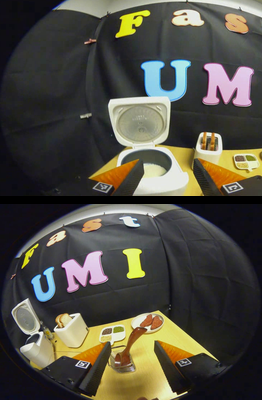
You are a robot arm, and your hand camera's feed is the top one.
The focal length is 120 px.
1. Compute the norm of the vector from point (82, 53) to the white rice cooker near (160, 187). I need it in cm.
108.2 cm
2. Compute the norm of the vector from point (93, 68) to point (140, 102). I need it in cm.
70.5 cm
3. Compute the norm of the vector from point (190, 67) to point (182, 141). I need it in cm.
56.5 cm
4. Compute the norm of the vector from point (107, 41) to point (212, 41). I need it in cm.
80.3 cm
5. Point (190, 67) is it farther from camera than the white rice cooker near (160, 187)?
yes
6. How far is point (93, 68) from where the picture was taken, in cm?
92.5 cm
